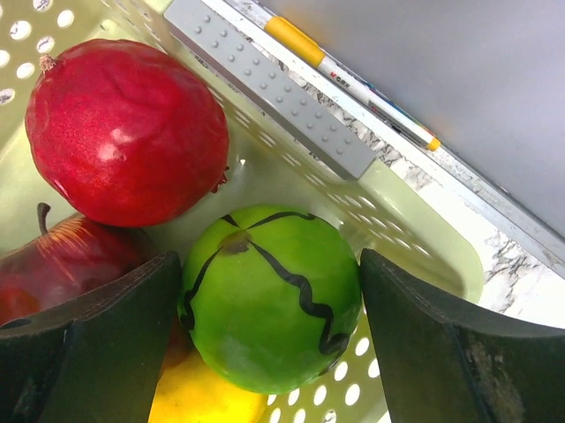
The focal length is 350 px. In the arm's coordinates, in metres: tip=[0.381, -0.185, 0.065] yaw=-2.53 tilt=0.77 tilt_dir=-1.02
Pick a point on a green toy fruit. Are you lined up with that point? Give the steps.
Green toy fruit: at (269, 303)
Where the gripper would land, going straight down: (270, 259)
Gap right in the picture ≈ -0.001 m
Gap up in the picture ≈ -0.005 m
Picture right, in the arm's axes = (cos(yaw), sin(yaw)) = (cos(-2.53), sin(-2.53)) = (-0.819, -0.574)
Picture up, in the arm's axes = (-sin(yaw), cos(yaw)) = (0.574, -0.819)
Move = gap right × picture right + gap up × picture up = -0.001 × (-0.819, -0.574) + (-0.005) × (0.574, -0.819) = (-0.002, 0.005) m
Goal = tip + move = (0.381, -0.185) + (-0.002, 0.005) = (0.379, -0.180) m
Length of the move = √((-0.002)² + 0.005²) = 0.005 m
Lined up (within 0.02 m)? 0.005 < 0.02, so yes
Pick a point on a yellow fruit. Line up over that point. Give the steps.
Yellow fruit: at (191, 394)
Where the gripper would land, going straight down: (270, 259)
Gap right in the picture ≈ -0.038 m
Gap up in the picture ≈ -0.063 m
Picture right, in the arm's axes = (cos(yaw), sin(yaw)) = (cos(-2.53), sin(-2.53)) = (-0.819, -0.574)
Picture up, in the arm's axes = (-sin(yaw), cos(yaw)) = (0.574, -0.819)
Move = gap right × picture right + gap up × picture up = -0.038 × (-0.819, -0.574) + (-0.063) × (0.574, -0.819) = (-0.005, 0.073) m
Goal = tip + move = (0.381, -0.185) + (-0.005, 0.073) = (0.376, -0.112) m
Length of the move = √((-0.005)² + 0.073²) = 0.073 m
Lined up before moving (within 0.02 m)? 0.073 ≥ 0.02, so no
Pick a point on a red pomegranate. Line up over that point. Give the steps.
Red pomegranate: at (126, 128)
Where the gripper would land, going straight down: (270, 259)
Gap right in the picture ≈ -0.047 m
Gap up in the picture ≈ 0.051 m
Picture right, in the arm's axes = (cos(yaw), sin(yaw)) = (cos(-2.53), sin(-2.53)) = (-0.819, -0.574)
Picture up, in the arm's axes = (-sin(yaw), cos(yaw)) = (0.574, -0.819)
Move = gap right × picture right + gap up × picture up = -0.047 × (-0.819, -0.574) + 0.051 × (0.574, -0.819) = (0.068, -0.015) m
Goal = tip + move = (0.381, -0.185) + (0.068, -0.015) = (0.449, -0.200) m
Length of the move = √(0.068² + (-0.015)²) = 0.070 m
Lined up before moving (within 0.02 m)? 0.070 ≥ 0.02, so no
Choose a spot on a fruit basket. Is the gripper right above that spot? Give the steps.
Fruit basket: at (279, 125)
Where the gripper would land, going straight down: (270, 259)
Gap right in the picture ≈ 0.003 m
Gap up in the picture ≈ 0.053 m
Picture right, in the arm's axes = (cos(yaw), sin(yaw)) = (cos(-2.53), sin(-2.53)) = (-0.819, -0.574)
Picture up, in the arm's axes = (-sin(yaw), cos(yaw)) = (0.574, -0.819)
Move = gap right × picture right + gap up × picture up = 0.003 × (-0.819, -0.574) + 0.053 × (0.574, -0.819) = (0.028, -0.045) m
Goal = tip + move = (0.381, -0.185) + (0.028, -0.045) = (0.409, -0.230) m
Length of the move = √(0.028² + (-0.045)²) = 0.053 m
Lined up (within 0.02 m)? 0.053 ≥ 0.02, so no
